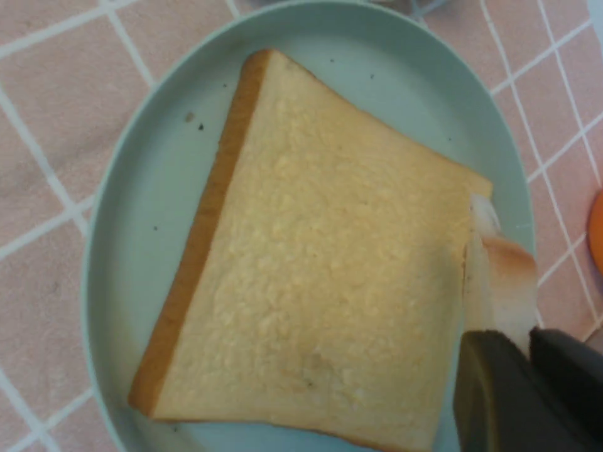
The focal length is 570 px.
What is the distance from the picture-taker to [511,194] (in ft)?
0.864

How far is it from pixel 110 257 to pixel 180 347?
0.035 meters

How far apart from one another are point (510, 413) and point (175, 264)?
0.422 ft

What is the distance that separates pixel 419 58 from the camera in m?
0.241

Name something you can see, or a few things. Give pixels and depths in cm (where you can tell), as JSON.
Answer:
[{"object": "plate", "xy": [137, 251], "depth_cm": 18.2}, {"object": "thin white fried egg", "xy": [494, 276]}]

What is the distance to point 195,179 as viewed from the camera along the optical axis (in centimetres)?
19.5

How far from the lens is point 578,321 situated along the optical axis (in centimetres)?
32.5

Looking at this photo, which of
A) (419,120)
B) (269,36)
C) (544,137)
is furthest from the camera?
(544,137)

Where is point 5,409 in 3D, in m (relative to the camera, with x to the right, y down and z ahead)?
(-0.085, 0.053, 0.163)

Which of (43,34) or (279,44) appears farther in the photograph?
(279,44)

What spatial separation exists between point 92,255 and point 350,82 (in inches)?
5.07

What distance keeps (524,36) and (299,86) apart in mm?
173

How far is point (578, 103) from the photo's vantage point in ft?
1.076

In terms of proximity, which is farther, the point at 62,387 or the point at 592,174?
the point at 592,174

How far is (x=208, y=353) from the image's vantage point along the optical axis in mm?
169

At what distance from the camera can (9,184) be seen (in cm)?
16.5

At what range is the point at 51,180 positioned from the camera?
17.2cm

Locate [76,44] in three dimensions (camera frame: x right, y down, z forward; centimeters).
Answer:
(-7.0, -5.6, 17.7)
